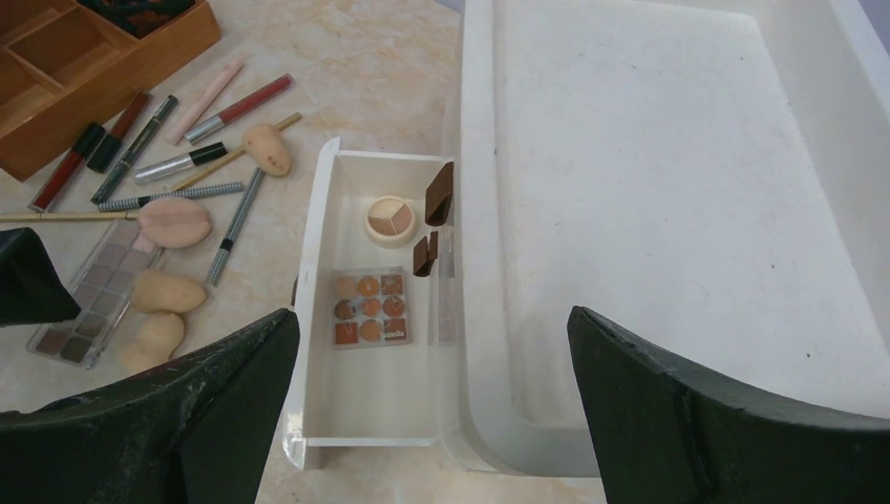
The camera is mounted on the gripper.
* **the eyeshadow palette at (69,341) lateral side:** left
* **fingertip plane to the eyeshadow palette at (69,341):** 4.2 inches
